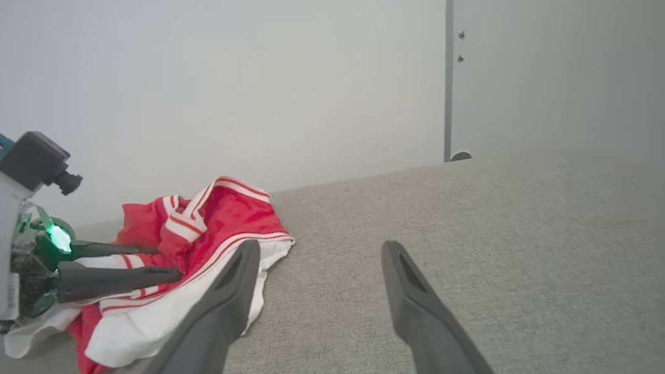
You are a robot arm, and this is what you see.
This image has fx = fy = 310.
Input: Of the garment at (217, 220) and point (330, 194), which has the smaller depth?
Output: The garment at (217, 220)
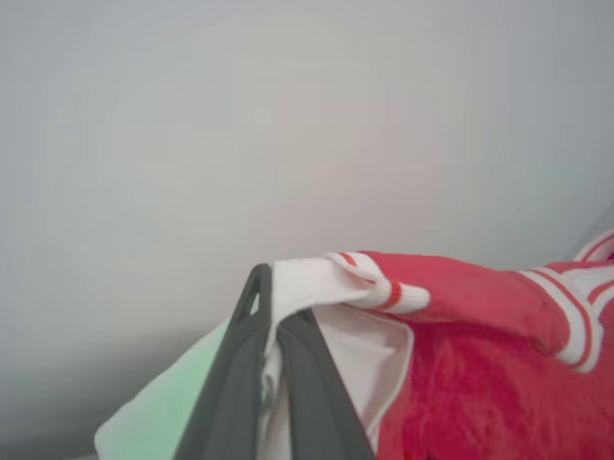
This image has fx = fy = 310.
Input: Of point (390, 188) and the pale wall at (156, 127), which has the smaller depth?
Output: The pale wall at (156, 127)
